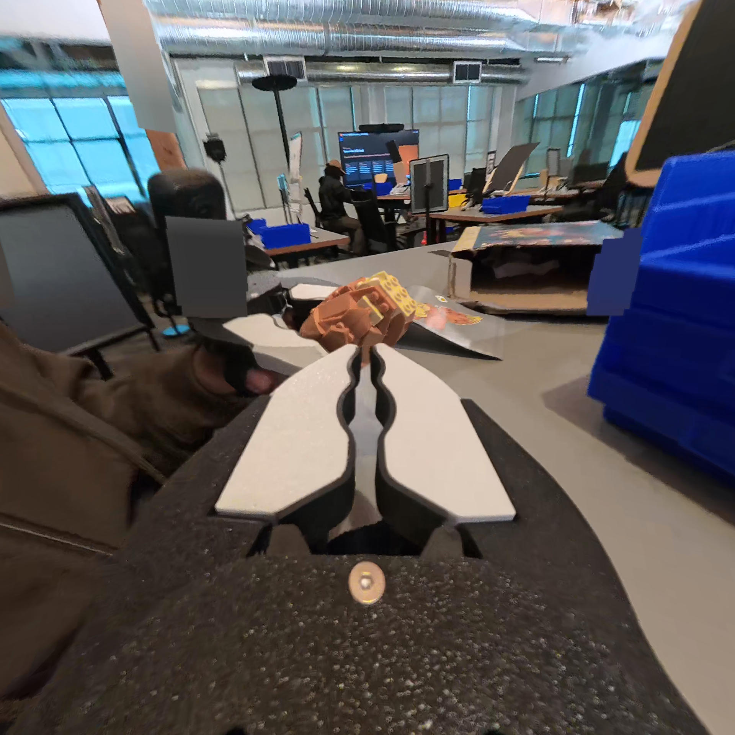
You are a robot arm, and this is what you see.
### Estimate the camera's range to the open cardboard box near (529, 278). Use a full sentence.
In this image, the depth of the open cardboard box near (529, 278) is roughly 57.9 cm.

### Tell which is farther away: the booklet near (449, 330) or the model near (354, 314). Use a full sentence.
Between the booklet near (449, 330) and the model near (354, 314), the object deeper in the scene is the booklet.

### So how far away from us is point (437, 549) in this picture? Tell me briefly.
From the lens, point (437, 549) is about 5.8 cm away.

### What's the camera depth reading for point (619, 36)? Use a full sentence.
From the viewpoint of this photo, point (619, 36) is 489.0 cm away.

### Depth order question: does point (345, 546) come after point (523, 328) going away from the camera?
No

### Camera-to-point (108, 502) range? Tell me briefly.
Point (108, 502) lies at roughly 18.2 cm from the camera.

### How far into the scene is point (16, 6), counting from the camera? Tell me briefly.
Point (16, 6) has a depth from the camera of 262.0 cm.

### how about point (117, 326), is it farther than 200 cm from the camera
No

